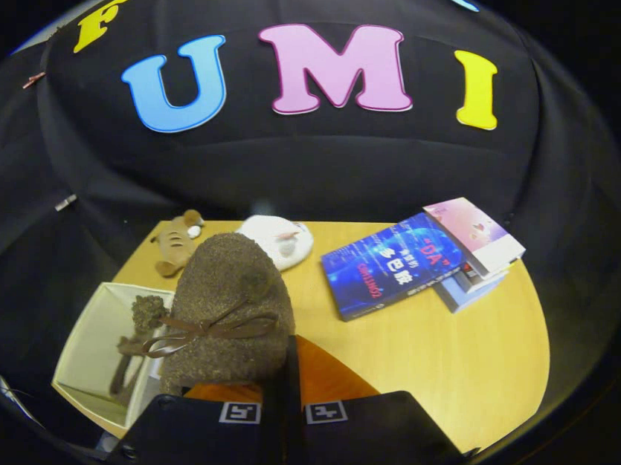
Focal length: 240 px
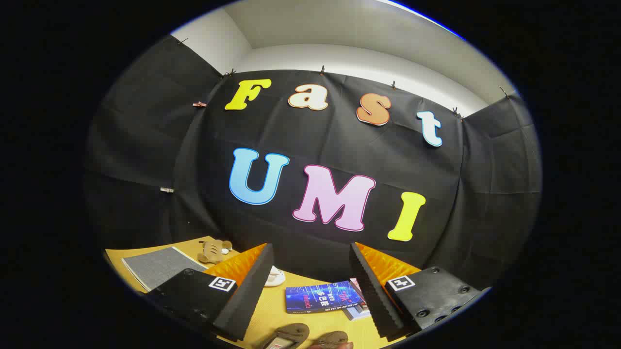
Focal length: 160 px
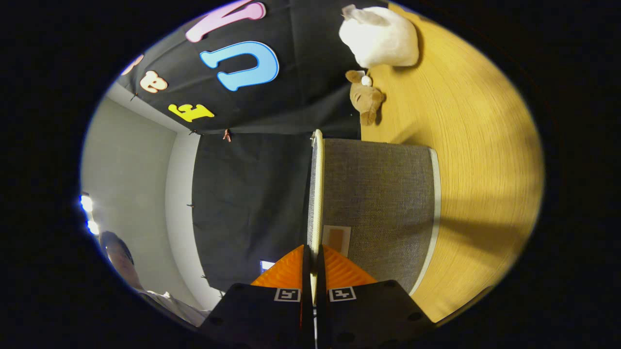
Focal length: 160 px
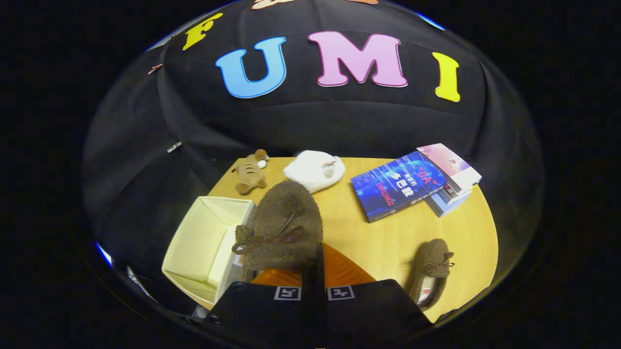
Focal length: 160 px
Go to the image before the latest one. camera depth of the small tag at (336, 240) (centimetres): 16.0
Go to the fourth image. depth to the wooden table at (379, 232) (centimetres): 37.1
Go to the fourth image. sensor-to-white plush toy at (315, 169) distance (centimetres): 46.3
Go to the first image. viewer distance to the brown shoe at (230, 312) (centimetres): 12.1
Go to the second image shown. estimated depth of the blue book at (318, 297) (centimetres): 43.8
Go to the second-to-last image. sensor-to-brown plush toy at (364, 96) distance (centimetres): 38.6
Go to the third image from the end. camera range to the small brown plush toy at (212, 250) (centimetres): 57.9
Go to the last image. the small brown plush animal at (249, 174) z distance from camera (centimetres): 57.7
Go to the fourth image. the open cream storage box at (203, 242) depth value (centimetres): 32.9
